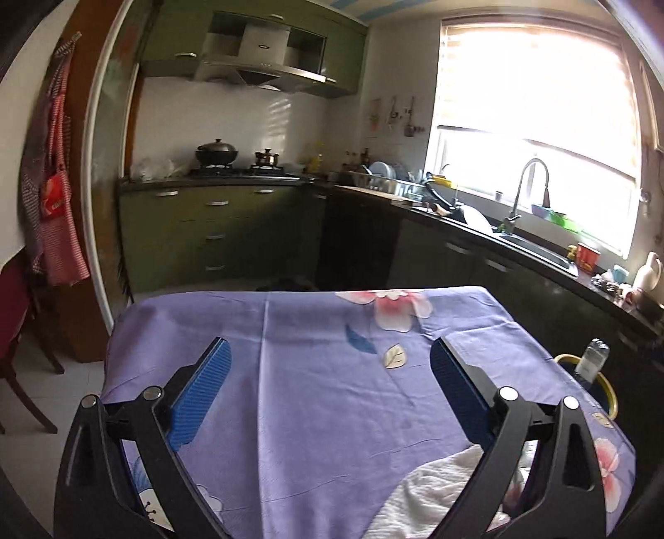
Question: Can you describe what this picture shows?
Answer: A kitchen with green cabinets, a dark counter with a sink under a bright window, and a table covered in a purple floral cloth in front of a two-fingered gripper.

Question: I want to know how far pixel x=462, y=401 is from the camera. Report lengths in cm. Answer in a sentence.
Answer: I'd say 8 centimeters.

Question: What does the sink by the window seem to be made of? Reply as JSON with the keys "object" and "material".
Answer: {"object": "sink", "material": "metal"}

Question: Relative to the camera, is the table at x=290, y=373 farther off than the purple floral cloth at x=324, y=324? Return a boolean.
Answer: False

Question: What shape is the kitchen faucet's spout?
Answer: It is a curved arch, like an upside-down U.

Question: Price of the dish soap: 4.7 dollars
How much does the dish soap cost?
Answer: 4.7 dollars

